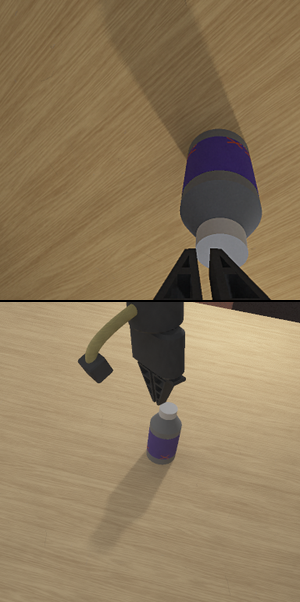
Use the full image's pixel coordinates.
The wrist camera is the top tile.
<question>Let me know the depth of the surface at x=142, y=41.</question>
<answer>Roughly 22.9 centimeters</answer>
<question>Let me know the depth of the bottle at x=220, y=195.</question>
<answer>Roughly 17.9 centimeters</answer>
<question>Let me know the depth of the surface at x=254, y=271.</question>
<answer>Roughly 32.4 centimeters</answer>
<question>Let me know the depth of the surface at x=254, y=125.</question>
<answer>Roughly 24.3 centimeters</answer>
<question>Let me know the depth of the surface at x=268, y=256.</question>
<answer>Roughly 30.9 centimeters</answer>
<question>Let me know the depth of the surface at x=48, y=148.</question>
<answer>Roughly 29.5 centimeters</answer>
